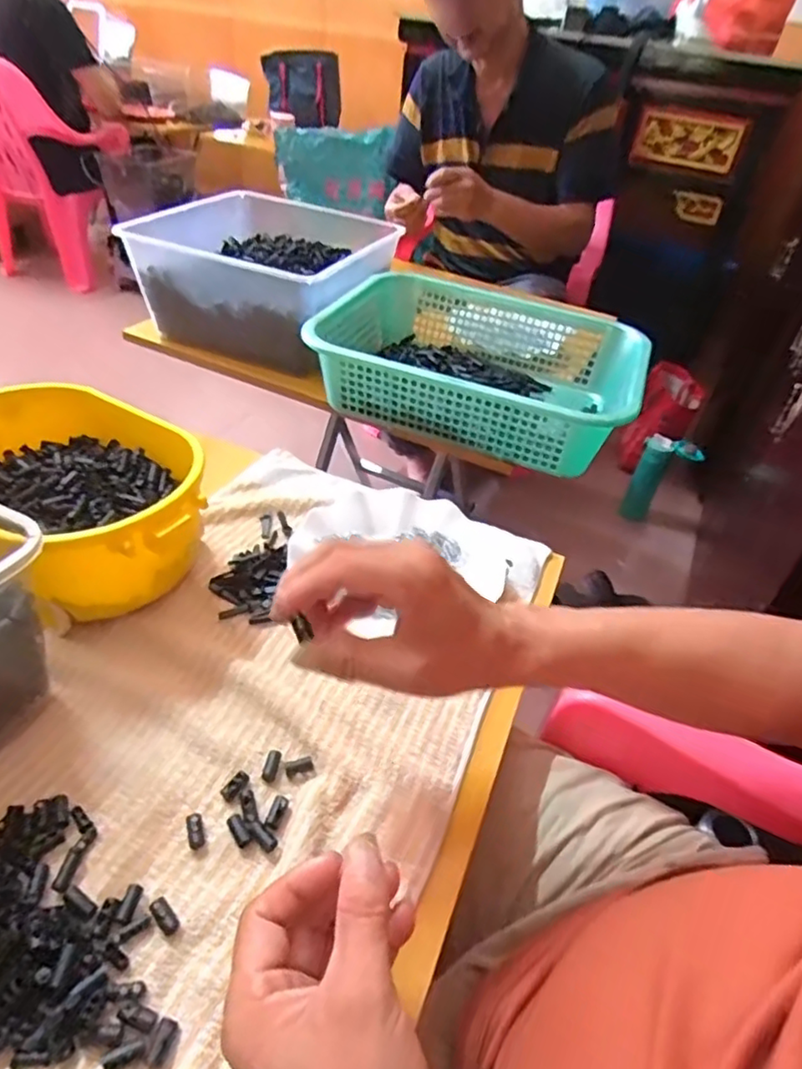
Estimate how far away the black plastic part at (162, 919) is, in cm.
33.7
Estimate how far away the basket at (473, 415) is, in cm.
80.5
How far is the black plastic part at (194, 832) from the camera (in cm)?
37.4
